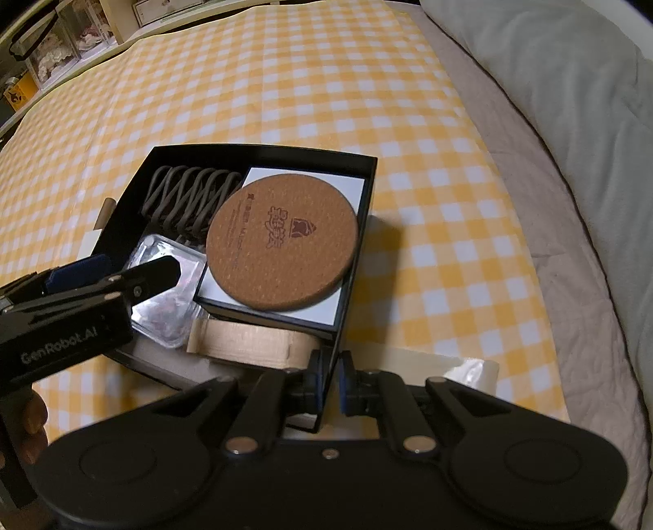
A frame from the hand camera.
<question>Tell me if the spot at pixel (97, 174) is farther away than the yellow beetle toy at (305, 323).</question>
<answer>I don't see any yellow beetle toy in this image.</answer>
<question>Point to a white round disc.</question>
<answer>This photo doesn't show any white round disc.</answer>
<question>How far into the scene is the black box at (359, 228), counting from the camera? A rough figure will do.</question>
<answer>The distance from the camera to the black box at (359, 228) is 7 in.</answer>
